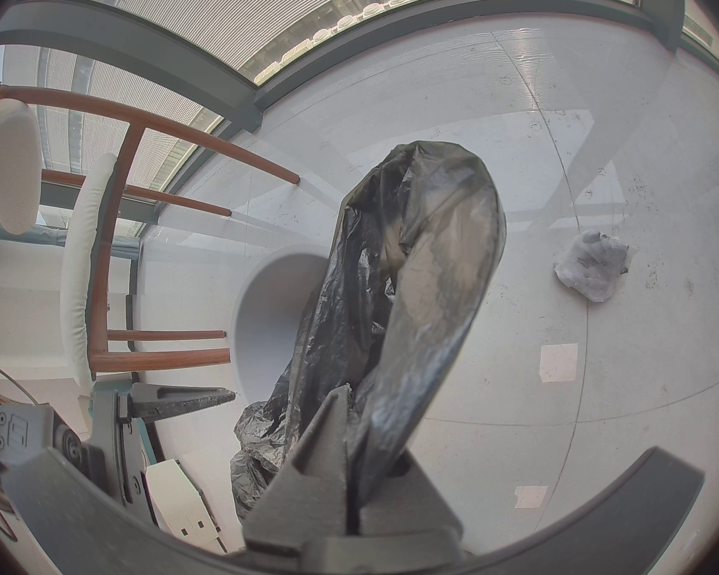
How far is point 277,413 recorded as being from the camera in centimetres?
17.6

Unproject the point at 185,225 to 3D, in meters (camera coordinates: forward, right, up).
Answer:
(0.926, -0.910, 0.319)

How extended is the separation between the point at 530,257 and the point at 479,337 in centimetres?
15.1

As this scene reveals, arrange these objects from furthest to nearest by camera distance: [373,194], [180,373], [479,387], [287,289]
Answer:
[180,373], [479,387], [287,289], [373,194]

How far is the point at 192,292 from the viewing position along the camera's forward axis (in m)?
0.831

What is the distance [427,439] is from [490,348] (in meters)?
0.209

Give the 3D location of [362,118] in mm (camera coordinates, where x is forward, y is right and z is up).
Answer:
(441, 9, 403)

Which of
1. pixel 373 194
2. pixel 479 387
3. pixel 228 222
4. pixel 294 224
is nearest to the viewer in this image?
pixel 373 194

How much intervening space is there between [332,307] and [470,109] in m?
0.483

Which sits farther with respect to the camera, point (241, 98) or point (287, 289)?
point (241, 98)

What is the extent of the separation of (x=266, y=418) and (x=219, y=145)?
462mm

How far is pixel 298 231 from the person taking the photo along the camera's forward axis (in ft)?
1.704

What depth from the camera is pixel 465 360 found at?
1.093 ft

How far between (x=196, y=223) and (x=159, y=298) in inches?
30.59

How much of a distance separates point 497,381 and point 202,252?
1.055 m

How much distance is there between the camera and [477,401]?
0.319m

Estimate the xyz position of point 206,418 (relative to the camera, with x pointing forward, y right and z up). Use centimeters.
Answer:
(75.5, -67.4, -58.6)

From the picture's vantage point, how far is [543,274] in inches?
10.96

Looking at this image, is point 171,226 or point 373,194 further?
point 171,226

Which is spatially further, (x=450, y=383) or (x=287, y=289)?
(x=450, y=383)

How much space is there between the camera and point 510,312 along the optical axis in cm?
30.2

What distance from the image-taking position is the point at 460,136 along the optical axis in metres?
0.338

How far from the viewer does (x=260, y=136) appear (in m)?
0.638
